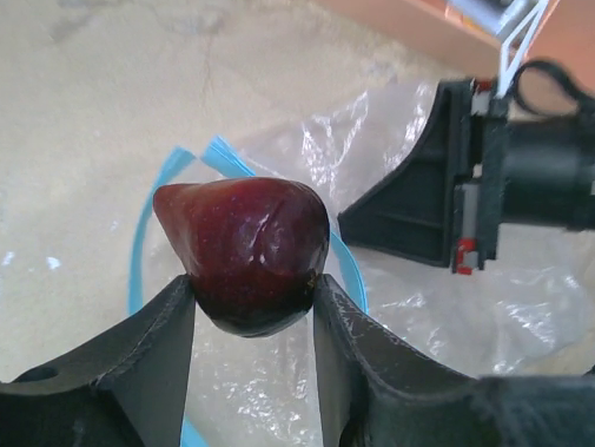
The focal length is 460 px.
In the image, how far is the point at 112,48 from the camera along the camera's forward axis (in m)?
0.290

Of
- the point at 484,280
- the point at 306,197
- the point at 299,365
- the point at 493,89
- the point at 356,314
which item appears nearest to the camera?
the point at 356,314

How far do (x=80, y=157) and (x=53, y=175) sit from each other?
1.8 cm

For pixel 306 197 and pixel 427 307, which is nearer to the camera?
pixel 306 197

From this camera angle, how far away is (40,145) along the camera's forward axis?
0.840 ft

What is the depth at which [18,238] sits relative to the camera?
0.238 m

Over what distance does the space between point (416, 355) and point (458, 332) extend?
26.3 cm

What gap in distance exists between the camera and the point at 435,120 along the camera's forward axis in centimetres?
23.9

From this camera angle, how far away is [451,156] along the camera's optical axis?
0.237 metres

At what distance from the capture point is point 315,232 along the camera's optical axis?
134 millimetres

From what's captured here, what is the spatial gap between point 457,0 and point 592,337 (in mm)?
296

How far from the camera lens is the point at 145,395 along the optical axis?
0.080 m

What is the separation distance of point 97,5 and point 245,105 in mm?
119

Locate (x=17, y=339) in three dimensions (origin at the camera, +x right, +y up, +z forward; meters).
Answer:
(-0.141, -0.058, 0.225)

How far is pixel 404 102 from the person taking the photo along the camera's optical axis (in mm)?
373

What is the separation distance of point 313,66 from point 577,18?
9.61 inches

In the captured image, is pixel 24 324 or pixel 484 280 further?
pixel 484 280

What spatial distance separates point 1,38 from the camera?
0.265m

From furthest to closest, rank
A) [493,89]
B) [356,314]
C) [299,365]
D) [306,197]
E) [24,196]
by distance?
[299,365] → [24,196] → [493,89] → [306,197] → [356,314]

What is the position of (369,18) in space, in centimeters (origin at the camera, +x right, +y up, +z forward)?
(5.9, 16.9, 37.4)

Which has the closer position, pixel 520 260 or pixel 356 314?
pixel 356 314

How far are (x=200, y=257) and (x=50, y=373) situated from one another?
5.8cm

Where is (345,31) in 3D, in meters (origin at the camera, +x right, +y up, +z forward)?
(0.040, 0.158, 0.372)
